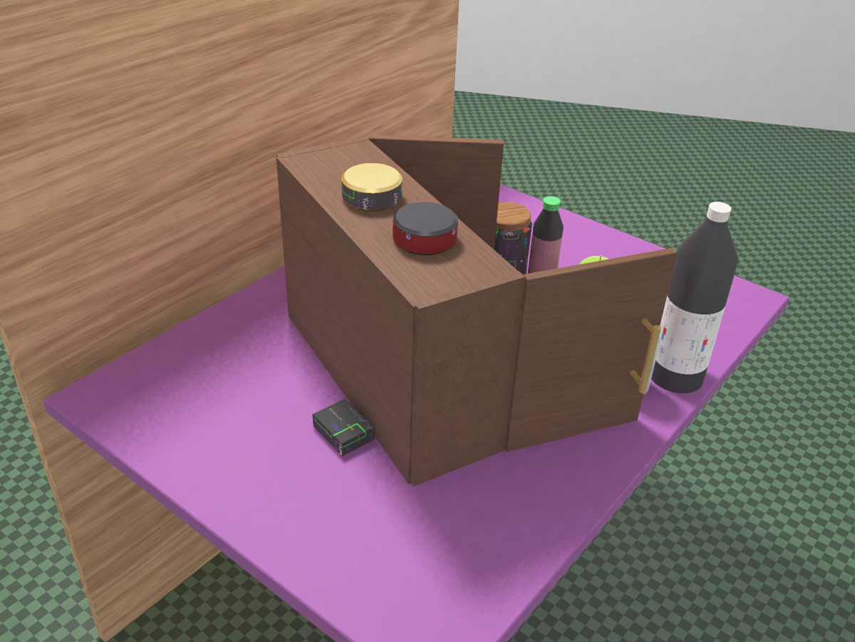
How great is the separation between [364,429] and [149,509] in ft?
2.088

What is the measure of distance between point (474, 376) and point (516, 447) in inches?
6.96

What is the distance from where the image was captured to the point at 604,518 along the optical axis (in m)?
1.184

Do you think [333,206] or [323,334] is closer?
[333,206]

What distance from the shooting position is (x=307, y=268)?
1349mm

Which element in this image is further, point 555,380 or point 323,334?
point 323,334

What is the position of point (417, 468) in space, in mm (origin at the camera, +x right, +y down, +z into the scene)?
(-13, 201, 1192)

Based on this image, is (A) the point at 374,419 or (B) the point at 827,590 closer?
(A) the point at 374,419

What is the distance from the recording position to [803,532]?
6.589 feet

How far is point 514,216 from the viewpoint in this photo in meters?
1.528

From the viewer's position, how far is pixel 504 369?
3.837 feet

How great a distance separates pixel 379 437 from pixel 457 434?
13.3 cm

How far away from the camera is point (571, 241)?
68.83 inches

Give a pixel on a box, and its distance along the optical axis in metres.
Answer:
(343, 426), 1.263 metres

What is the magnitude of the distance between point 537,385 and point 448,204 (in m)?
0.404

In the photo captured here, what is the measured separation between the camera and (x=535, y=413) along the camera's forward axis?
48.70 inches

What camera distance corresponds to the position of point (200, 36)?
1.328 metres

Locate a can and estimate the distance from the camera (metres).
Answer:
(425, 228), 1.109 metres

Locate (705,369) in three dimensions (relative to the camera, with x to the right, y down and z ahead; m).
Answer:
(0.439, 0.077, 1.377)
